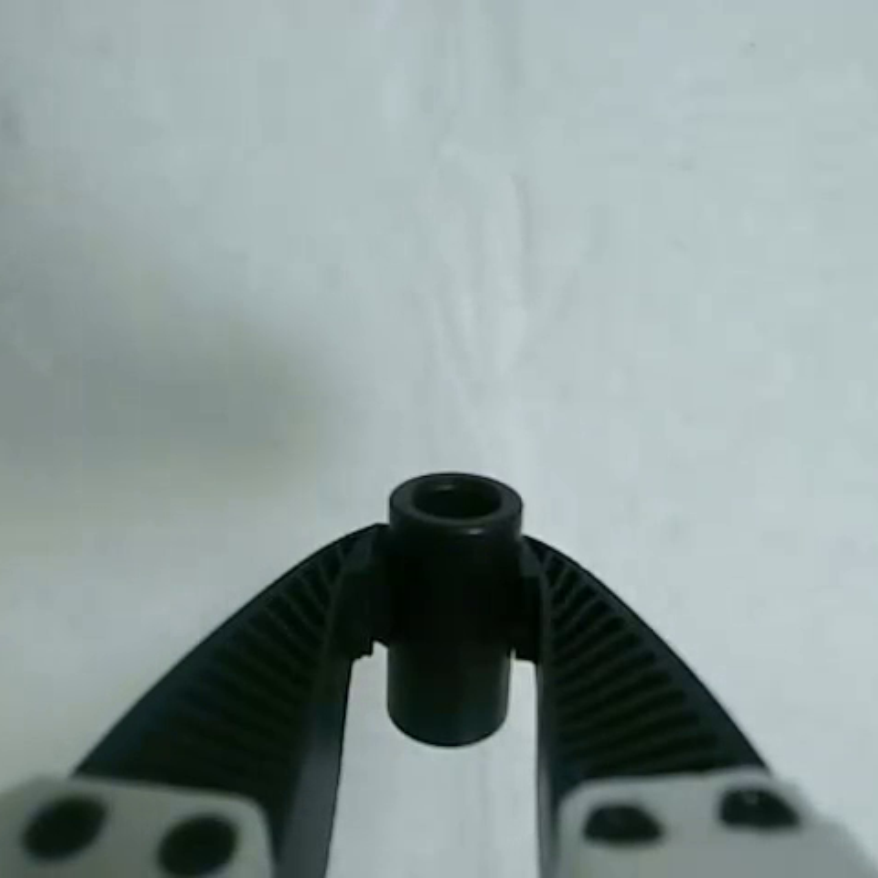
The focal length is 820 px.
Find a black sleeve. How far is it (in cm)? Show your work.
Pixel: (450, 630)
Opposite edges: (460, 474), (460, 745)
Size in the image = 745 - 474 = 271 px
Physical size ~ 4.4 cm
Distance from the camera = focal length * physical size / size in the image = 820 * 4.4 / 271 = 13.3 cm
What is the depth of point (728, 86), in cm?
17.1
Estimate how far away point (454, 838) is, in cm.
19.2
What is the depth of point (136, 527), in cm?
17.8
